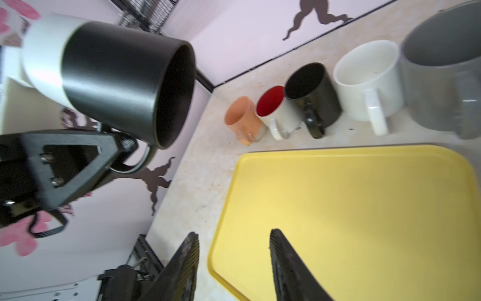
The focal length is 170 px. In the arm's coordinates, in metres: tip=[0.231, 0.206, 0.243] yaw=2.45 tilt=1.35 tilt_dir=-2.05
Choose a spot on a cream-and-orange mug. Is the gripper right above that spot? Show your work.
Cream-and-orange mug: at (252, 132)
Where the gripper would land: (353, 286)
Error right in the image ~ -0.079 m
Error up in the image ~ 0.289 m
Image right, in the arm's axes = (cos(yaw), sin(yaw)) = (cos(2.45), sin(2.45)) = (-0.770, 0.638)
Image up, in the arm's axes = (-sin(yaw), cos(yaw)) = (-0.638, -0.770)
Move = error right * image right + error up * image up = -0.079 * (-0.770, 0.638) + 0.289 * (-0.638, -0.770) = (-0.124, -0.273) m
New position = tip + move = (0.231, 0.206) + (-0.124, -0.273) = (0.107, -0.067) m
Distance to move = sqrt((-0.124)**2 + (-0.273)**2) = 0.300 m
Lined up (within 0.02 m)? 0.300 >= 0.02, so no
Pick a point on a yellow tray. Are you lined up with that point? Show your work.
Yellow tray: at (374, 212)
Where the gripper would land: (353, 286)
Error right in the image ~ 0.062 m
Error up in the image ~ 0.068 m
Image right, in the arm's axes = (cos(yaw), sin(yaw)) = (cos(2.45), sin(2.45)) = (-0.770, 0.638)
Image up, in the arm's axes = (-sin(yaw), cos(yaw)) = (-0.638, -0.770)
Move = error right * image right + error up * image up = 0.062 * (-0.770, 0.638) + 0.068 * (-0.638, -0.770) = (-0.091, -0.013) m
New position = tip + move = (0.231, 0.206) + (-0.091, -0.013) = (0.140, 0.193) m
Distance to move = sqrt((-0.091)**2 + (-0.013)**2) = 0.092 m
Lined up (within 0.02 m)? 0.092 >= 0.02, so no
